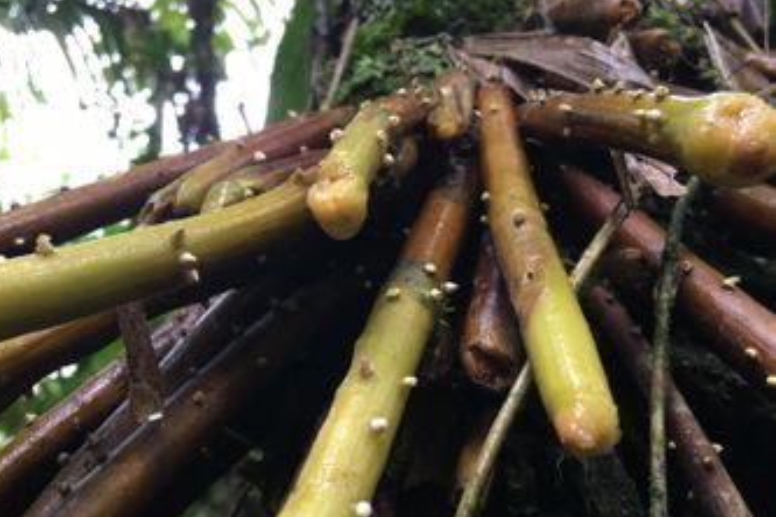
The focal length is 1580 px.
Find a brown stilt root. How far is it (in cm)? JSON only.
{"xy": [490, 327], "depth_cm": 99.8}
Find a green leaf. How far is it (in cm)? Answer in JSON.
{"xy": [292, 64], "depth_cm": 176.8}
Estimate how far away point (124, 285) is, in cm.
93.0
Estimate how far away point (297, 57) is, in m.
1.766
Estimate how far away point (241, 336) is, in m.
1.121
